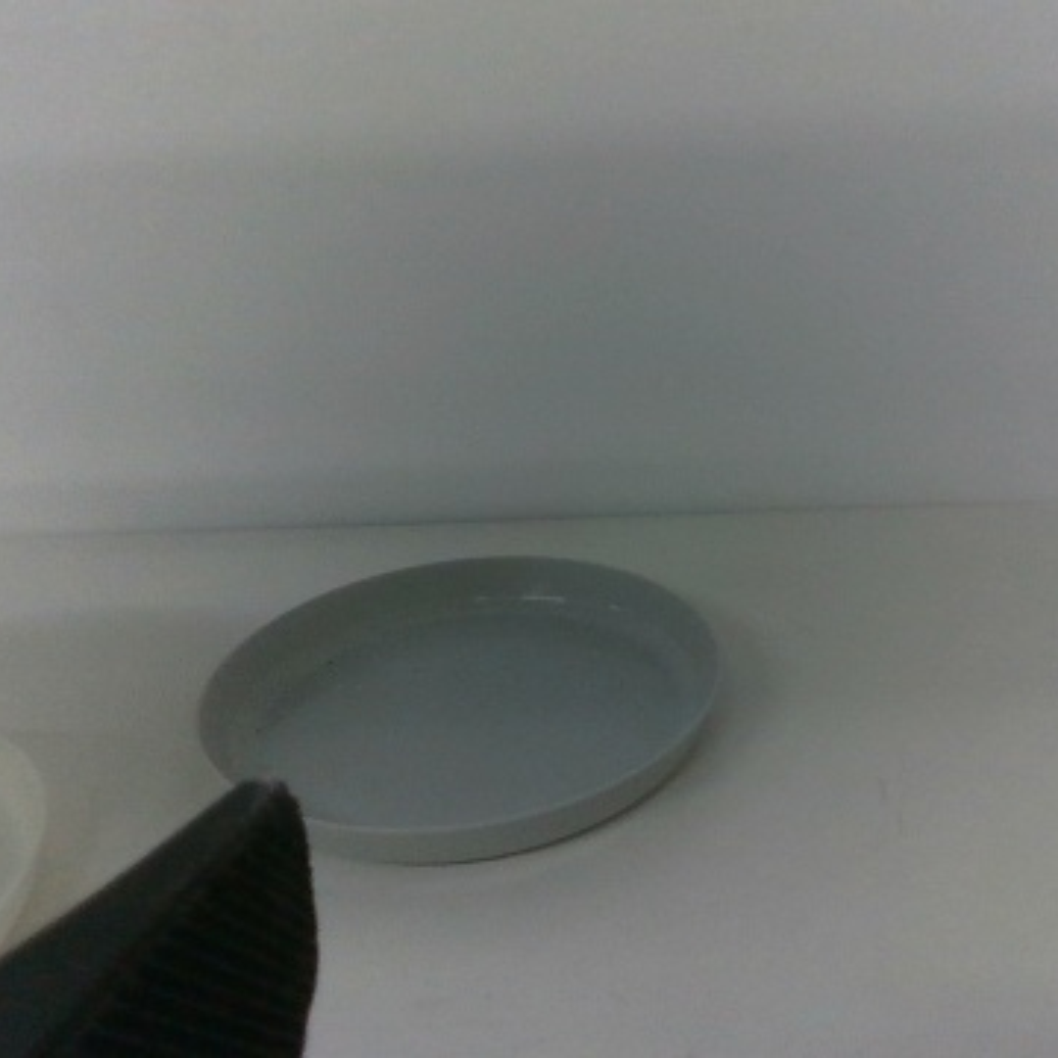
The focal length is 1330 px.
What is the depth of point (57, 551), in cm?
65.0
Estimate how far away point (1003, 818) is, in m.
0.429
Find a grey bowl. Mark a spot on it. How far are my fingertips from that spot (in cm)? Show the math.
Where the fingertips would meet: at (718, 880), depth ≈ 11.9 cm
Grey bowl: at (471, 706), depth ≈ 49.2 cm
Ahead = object depth − fingertip depth = 49.2 − 11.9 = 37.3 cm
Right of the fingertips ≈ -7.1 cm
Down from the fingertips ≈ 3.5 cm
Total distance = √(ahead² + right² + down²) = √(37.3² + (-7.1)² + 3.5²) = 38.1 cm
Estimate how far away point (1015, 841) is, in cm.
41.8
